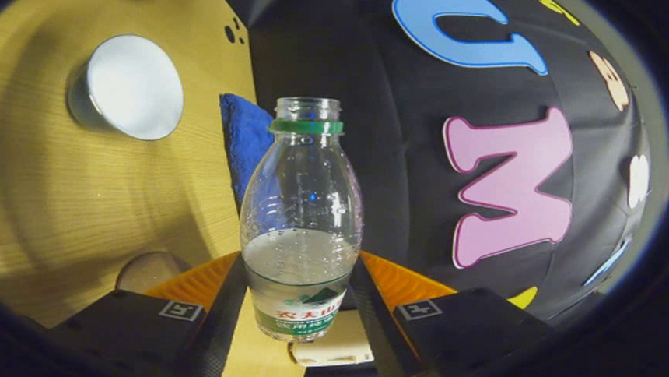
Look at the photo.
Measured from the camera, the surface at (307,196) is 0.109 m away.
Measured from the camera, the surface at (444,267) is 0.516 m away.
Measured from the camera, the surface at (373,284) is 0.113 m away.
Measured from the camera, the surface at (420,195) is 0.534 m away.
Measured from the camera, the surface at (450,47) is 0.503 m away.
Measured from the camera, the surface at (264,269) is 0.114 m away.
In this image, the depth of the surface at (407,300) is roughly 0.096 m.
Going straight from the surface at (373,284) to the surface at (264,269) covers 0.053 m.
